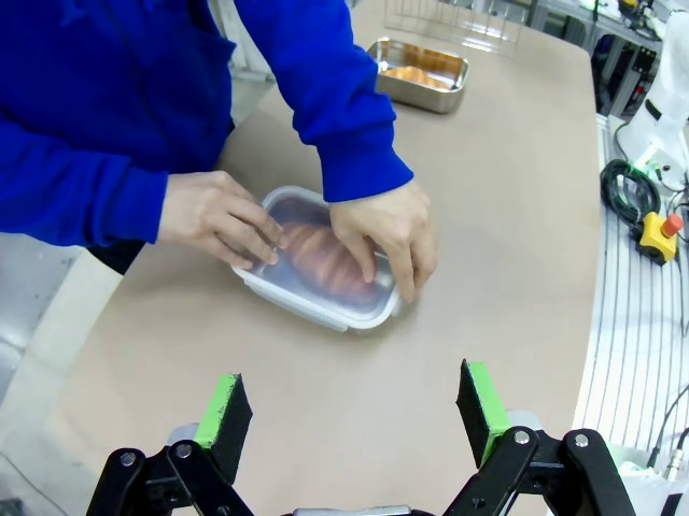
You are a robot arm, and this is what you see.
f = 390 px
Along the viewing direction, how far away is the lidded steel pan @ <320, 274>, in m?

around 0.430 m

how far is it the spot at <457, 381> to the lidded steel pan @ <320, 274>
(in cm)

around 19.2 cm

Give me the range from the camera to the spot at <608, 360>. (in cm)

around 53.5 cm

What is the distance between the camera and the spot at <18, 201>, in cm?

around 29.9 cm

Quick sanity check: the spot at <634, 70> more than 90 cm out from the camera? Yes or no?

yes

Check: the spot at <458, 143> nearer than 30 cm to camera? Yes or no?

no

